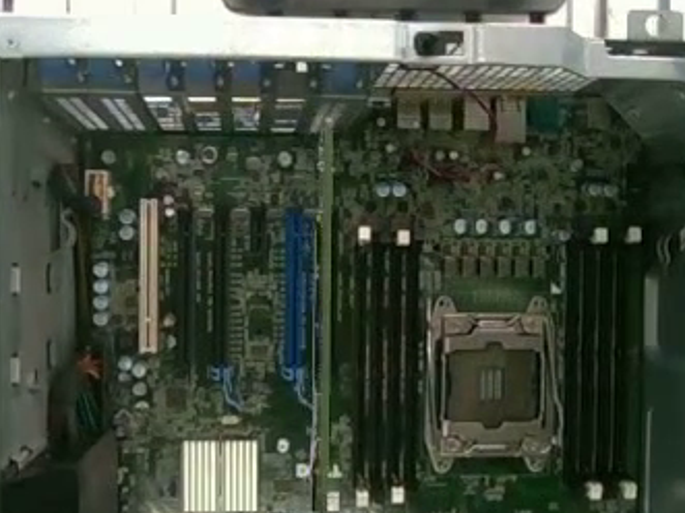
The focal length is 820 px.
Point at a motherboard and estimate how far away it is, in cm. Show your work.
Location: (369, 319)
Opposite edges: (90, 363), (636, 363)
Size in the image = 636 - 90 = 546 px
True size ≈ 31.5 cm
Depth = focal length · true size / size in the image = 820 · 31.5 / 546 = 47.3 cm
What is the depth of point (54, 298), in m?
0.410
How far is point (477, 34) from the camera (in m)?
0.322
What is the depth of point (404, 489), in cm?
47.2
